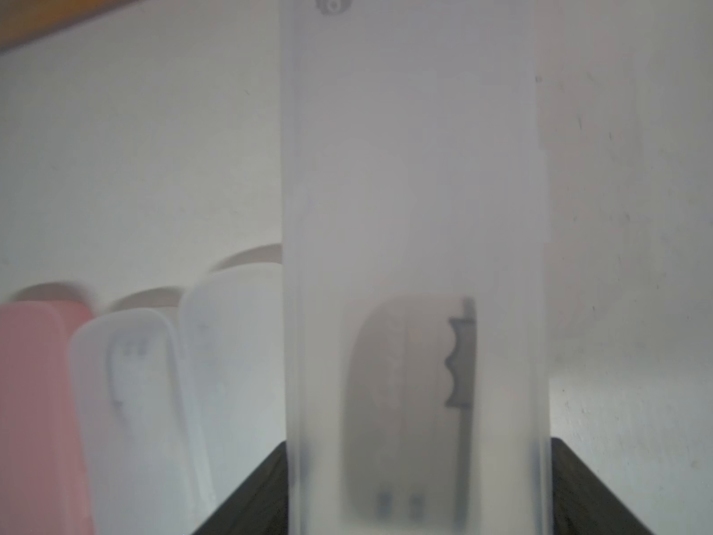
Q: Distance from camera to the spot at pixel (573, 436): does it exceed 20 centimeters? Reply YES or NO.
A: NO
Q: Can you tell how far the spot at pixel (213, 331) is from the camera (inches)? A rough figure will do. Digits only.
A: 7
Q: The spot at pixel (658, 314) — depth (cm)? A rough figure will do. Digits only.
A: 12
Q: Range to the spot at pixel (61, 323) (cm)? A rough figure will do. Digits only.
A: 21
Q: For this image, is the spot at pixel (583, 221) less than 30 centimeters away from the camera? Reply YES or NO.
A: YES
